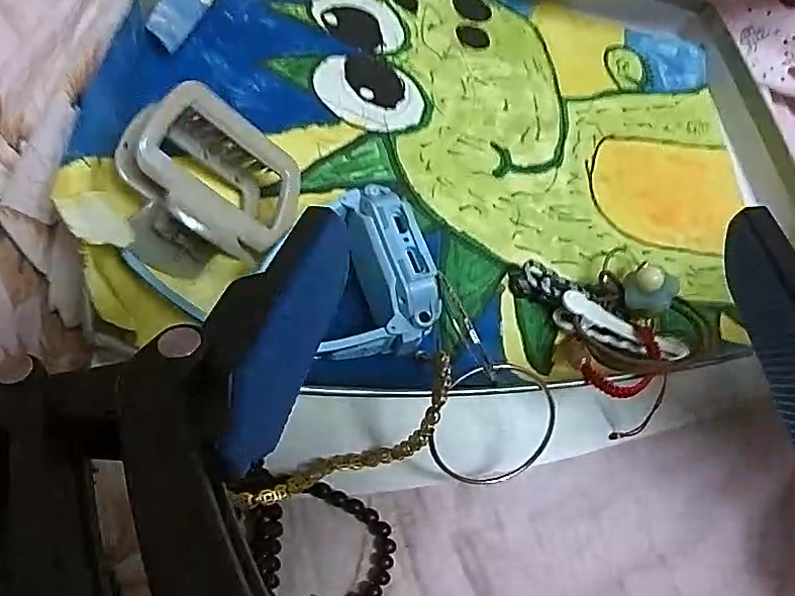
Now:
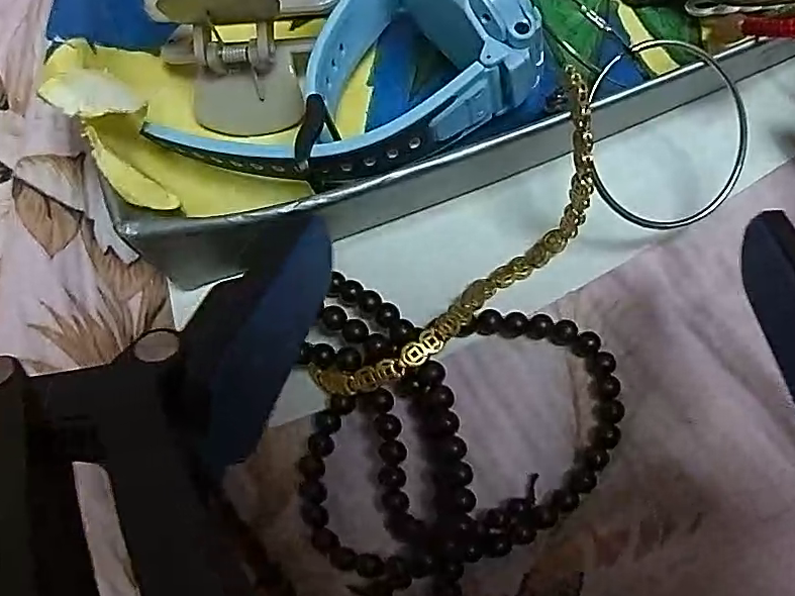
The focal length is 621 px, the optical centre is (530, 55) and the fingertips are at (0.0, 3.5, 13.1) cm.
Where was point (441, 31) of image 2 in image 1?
[369, 286]
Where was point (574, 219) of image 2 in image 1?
[406, 448]
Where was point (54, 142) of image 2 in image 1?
[39, 210]
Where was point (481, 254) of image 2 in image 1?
[331, 442]
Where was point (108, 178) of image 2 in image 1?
[90, 290]
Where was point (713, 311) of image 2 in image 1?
[476, 543]
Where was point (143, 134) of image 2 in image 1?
[123, 262]
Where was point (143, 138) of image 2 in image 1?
[122, 265]
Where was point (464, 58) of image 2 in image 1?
[376, 315]
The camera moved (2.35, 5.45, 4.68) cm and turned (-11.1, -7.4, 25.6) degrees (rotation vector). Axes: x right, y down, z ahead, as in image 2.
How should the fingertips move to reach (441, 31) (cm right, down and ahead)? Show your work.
Same point in image 1: (369, 286)
Lens distortion: too large to triangulate
Estimated depth ≈ 16.7 cm
Right of the camera = (x - centre x) * depth / focal length = (441 - 530) * 16.7 / 621 = -2.4 cm
Down from the camera = (y - centre y) * depth / focal length = (31 - 55) * 16.7 / 621 = -0.6 cm
Offset = (right, down, depth) - fingertips = (-2.4, -0.6, 16.7) - (0.0, 3.5, 13.1) = (-2.4, -4.1, 3.6) cm
Would closing now pinch that exact spot? no
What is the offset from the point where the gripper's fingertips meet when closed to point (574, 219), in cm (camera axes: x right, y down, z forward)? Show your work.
Same point in image 1: (406, 448)
Lens distortion: too large to triangulate
Estimated depth ≈ 14.2 cm
Right of the camera ≈ 1.0 cm
Down from the camera ≈ 3.9 cm
Offset = (right, down, depth) - fingertips = (1.0, 3.9, 14.2) - (0.0, 3.5, 13.1) = (1.0, 0.4, 1.1) cm
Would closing now pinch that exact spot? maybe
